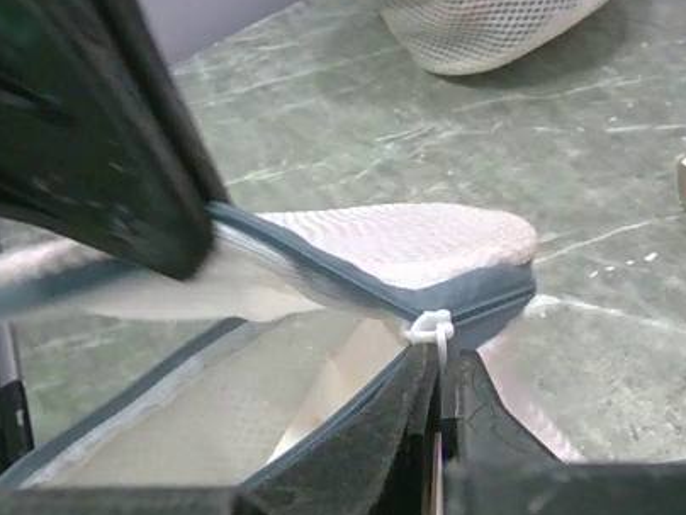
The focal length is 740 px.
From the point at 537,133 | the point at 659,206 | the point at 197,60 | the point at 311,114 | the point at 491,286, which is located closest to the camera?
the point at 491,286

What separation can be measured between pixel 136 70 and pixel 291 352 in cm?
7.1

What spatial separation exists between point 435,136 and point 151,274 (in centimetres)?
34.0

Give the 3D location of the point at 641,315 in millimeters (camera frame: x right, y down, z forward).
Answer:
(144, 28, 338)

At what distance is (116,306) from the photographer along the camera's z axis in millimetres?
172

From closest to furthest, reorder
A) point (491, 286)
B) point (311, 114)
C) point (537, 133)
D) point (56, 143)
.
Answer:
point (56, 143), point (491, 286), point (537, 133), point (311, 114)

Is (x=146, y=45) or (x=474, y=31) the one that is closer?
(x=146, y=45)

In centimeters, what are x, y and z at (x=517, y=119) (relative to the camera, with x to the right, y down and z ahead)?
(11.0, -8.7, 45.7)

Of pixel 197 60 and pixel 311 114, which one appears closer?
pixel 311 114

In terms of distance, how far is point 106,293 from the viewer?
6.60 inches

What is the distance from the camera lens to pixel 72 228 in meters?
0.147

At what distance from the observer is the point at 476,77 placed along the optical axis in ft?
1.633

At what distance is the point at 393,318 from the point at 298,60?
0.464 meters

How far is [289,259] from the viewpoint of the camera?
0.489 feet

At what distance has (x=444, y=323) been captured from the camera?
14.8cm

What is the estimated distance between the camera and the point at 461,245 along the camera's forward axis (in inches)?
6.54

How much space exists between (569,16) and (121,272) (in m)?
0.367

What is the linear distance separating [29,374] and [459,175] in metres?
0.274

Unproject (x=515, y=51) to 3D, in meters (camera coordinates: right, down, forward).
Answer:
(0.108, -0.128, 0.451)

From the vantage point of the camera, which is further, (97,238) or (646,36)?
(646,36)

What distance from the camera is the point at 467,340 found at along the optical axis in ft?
0.510

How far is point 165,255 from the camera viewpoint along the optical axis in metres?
0.148

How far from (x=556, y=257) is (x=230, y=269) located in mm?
262
